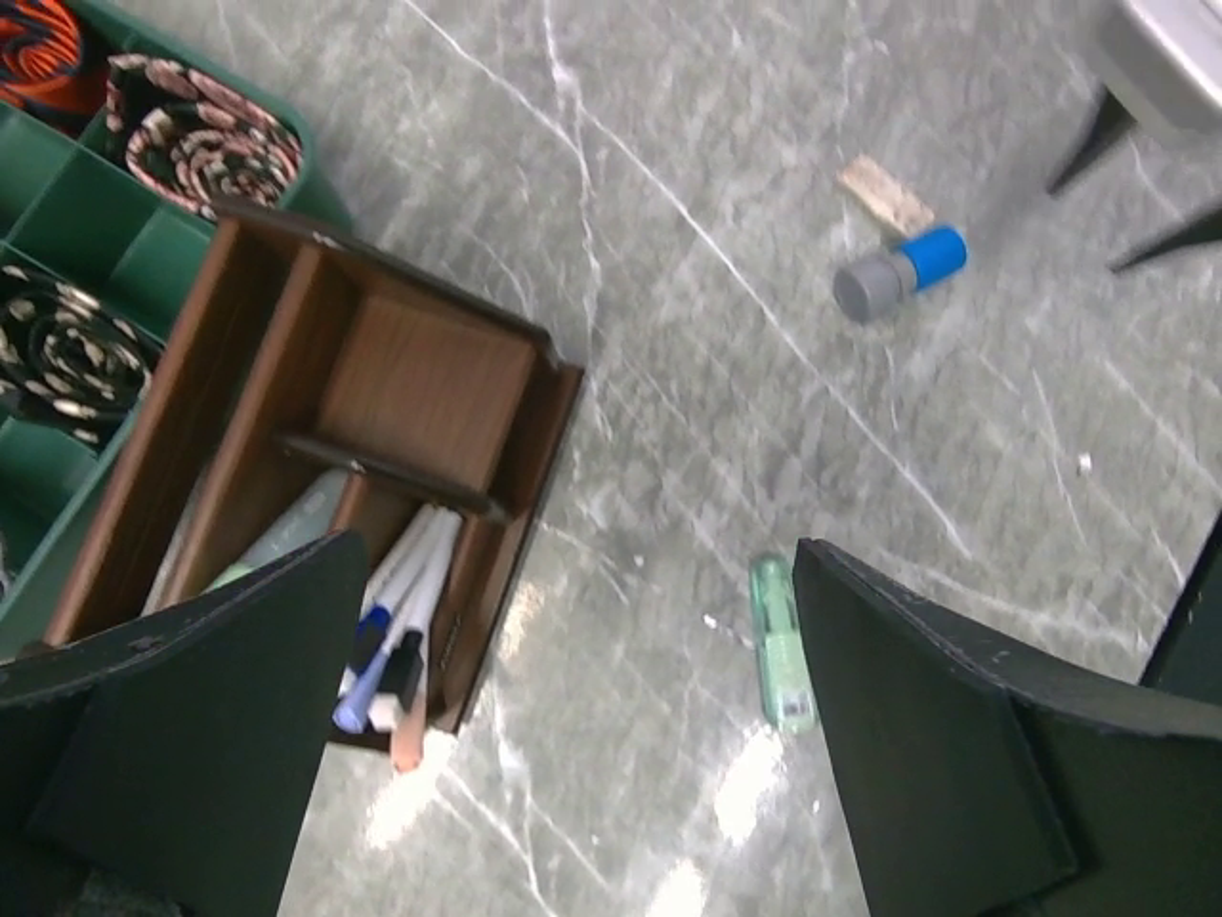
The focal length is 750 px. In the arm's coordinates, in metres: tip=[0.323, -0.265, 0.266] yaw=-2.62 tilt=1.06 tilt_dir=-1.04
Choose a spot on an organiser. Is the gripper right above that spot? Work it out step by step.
Organiser: at (79, 220)
Where the gripper would land: (611, 582)
Offset right in the picture ~ -0.277 m
Offset up in the picture ~ 0.181 m
Picture right, in the arm's axes = (cos(yaw), sin(yaw)) = (cos(-2.62), sin(-2.62)) = (-0.867, -0.498)
Picture up, in the arm's axes = (-sin(yaw), cos(yaw)) = (0.498, -0.867)
Move = offset right * picture right + offset up * picture up = -0.277 * (-0.867, -0.498) + 0.181 * (0.498, -0.867) = (0.330, -0.019) m
Target = tip + move = (0.323, -0.265) + (0.330, -0.019) = (0.653, -0.284) m
Length of the move = sqrt(0.330**2 + (-0.019)**2) = 0.331 m
Lined up (within 0.02 m)? 0.331 >= 0.02, so no
